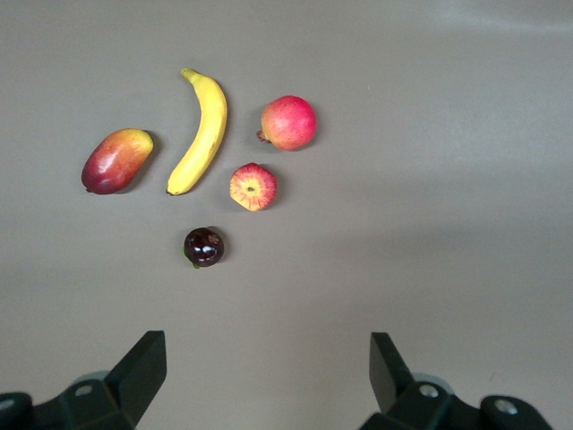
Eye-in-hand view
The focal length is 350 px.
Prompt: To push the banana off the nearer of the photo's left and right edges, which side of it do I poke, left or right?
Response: right

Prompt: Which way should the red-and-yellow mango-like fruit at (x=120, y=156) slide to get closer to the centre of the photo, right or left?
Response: right

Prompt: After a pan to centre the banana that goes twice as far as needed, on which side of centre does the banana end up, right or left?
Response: right

